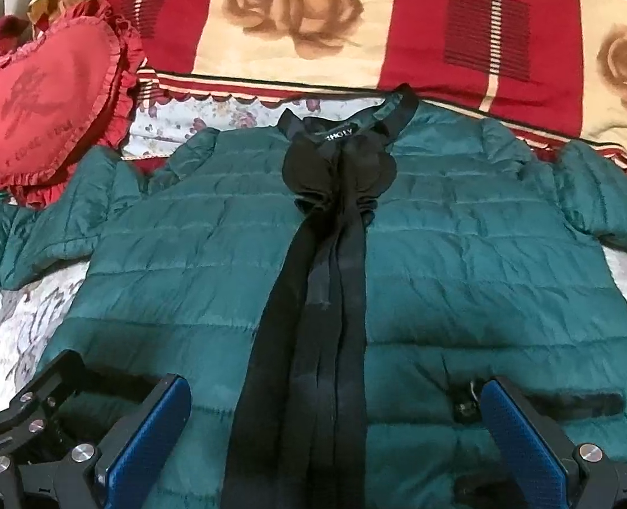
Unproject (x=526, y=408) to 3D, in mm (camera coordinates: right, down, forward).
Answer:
(61, 43, 78)

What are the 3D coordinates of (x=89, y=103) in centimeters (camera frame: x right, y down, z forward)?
(-36.8, -25.2, 43.9)

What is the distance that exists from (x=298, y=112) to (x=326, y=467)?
0.415 m

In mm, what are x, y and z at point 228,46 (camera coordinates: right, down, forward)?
(-126, -302, 423)

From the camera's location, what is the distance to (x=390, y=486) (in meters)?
0.129

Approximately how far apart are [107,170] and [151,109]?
0.629 feet

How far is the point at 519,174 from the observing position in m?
0.297

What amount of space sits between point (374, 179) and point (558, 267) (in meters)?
0.178

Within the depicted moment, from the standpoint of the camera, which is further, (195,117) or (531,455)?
(195,117)

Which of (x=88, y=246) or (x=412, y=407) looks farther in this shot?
(x=88, y=246)

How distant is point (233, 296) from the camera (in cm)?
21.9

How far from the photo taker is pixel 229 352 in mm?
189

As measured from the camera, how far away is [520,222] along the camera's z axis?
0.241 m

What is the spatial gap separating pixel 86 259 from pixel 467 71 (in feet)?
1.678

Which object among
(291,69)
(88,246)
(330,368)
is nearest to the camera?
(330,368)

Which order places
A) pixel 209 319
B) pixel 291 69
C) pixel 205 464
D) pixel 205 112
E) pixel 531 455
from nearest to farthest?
1. pixel 531 455
2. pixel 205 464
3. pixel 209 319
4. pixel 291 69
5. pixel 205 112

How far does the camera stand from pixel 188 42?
426 millimetres

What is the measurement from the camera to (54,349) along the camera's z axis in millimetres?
213

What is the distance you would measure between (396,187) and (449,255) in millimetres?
102

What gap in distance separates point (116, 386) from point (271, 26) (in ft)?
1.516

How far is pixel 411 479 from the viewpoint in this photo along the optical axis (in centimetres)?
13.1

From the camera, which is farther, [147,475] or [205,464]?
[205,464]

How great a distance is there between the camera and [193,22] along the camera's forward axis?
41.6cm
